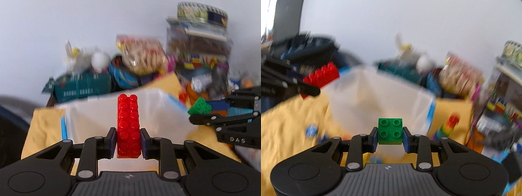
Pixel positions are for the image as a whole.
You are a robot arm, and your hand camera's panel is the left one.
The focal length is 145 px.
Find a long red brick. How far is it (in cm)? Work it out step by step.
Location: (128, 126)
Edges: (117, 126), (139, 126)
Apparent size = 139 - 117 = 22 px
Actual size ~ 2.1 cm
Distance = focal length * actual size / apparent size = 145 * 2.1 / 22 = 13.8 cm
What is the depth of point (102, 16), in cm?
60.6
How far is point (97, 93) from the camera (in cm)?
60.1
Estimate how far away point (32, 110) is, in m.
0.761
